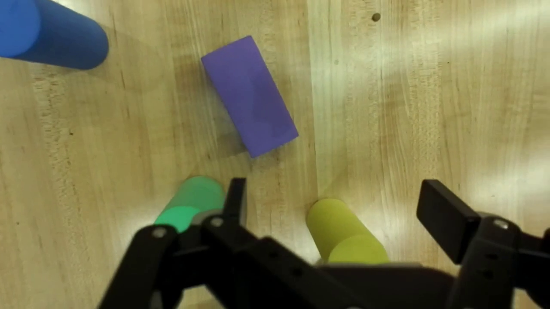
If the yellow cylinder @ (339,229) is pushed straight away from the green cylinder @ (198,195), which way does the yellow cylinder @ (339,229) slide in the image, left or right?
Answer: right
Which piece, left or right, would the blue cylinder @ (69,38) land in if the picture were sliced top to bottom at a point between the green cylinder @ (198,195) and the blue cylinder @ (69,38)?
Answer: left
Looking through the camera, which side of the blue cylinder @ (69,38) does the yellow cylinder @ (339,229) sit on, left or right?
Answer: right
